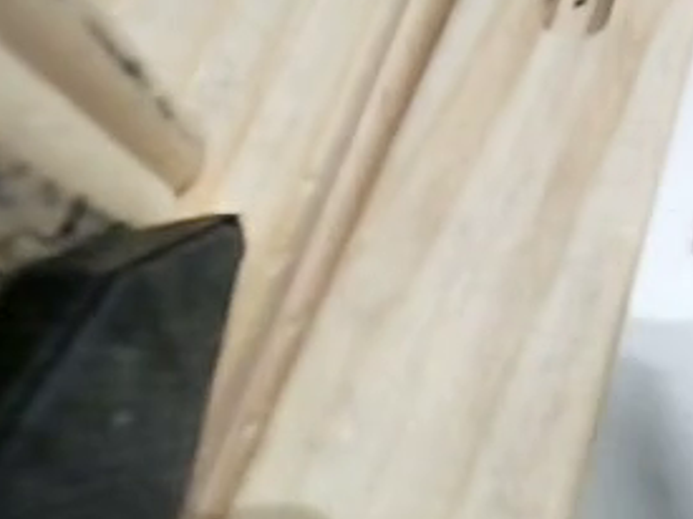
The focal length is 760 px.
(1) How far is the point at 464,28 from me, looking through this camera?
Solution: Close to 109mm.
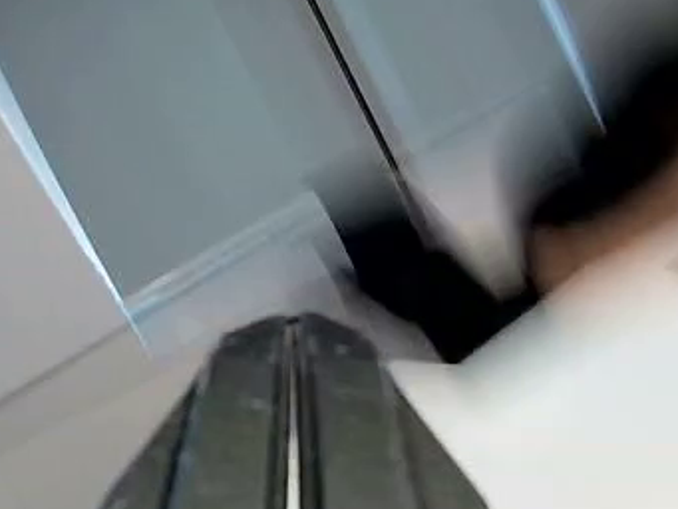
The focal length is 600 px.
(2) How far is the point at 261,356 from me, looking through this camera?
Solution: Close to 77mm.
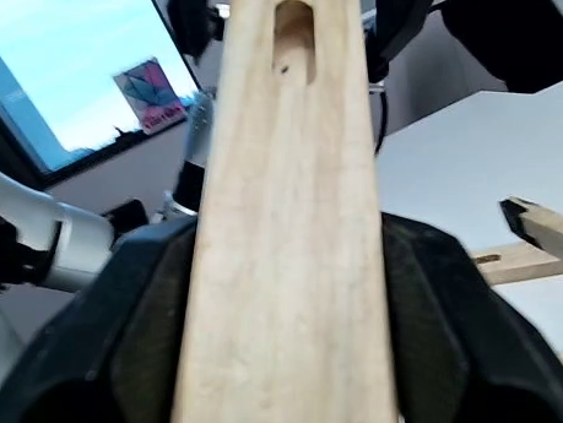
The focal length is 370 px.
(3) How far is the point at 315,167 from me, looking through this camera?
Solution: Close to 82mm.
